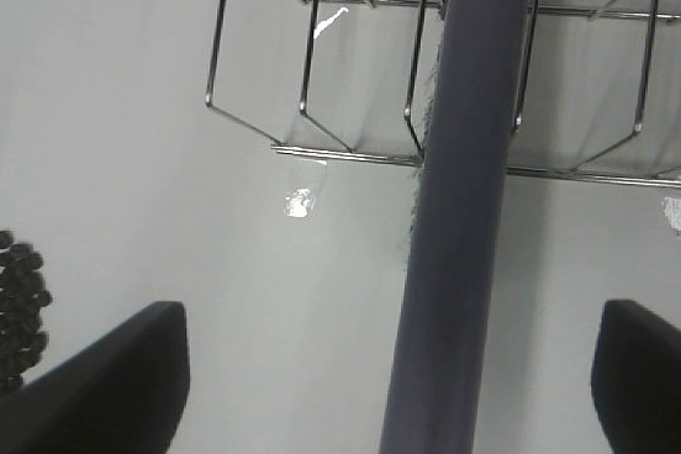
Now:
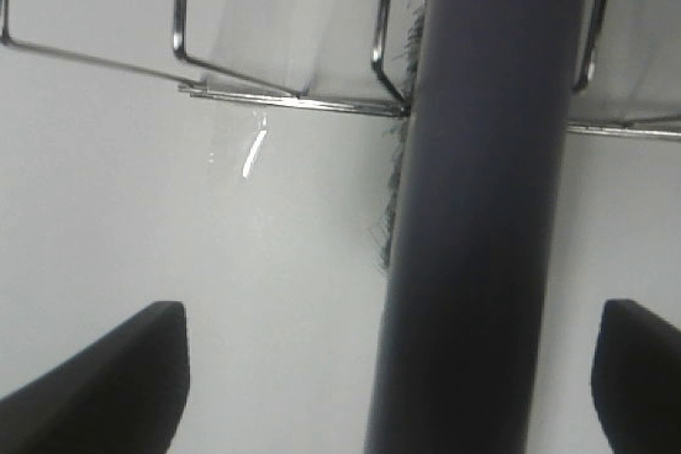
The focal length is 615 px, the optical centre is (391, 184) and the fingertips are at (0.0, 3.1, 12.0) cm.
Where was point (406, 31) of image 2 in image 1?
[423, 109]
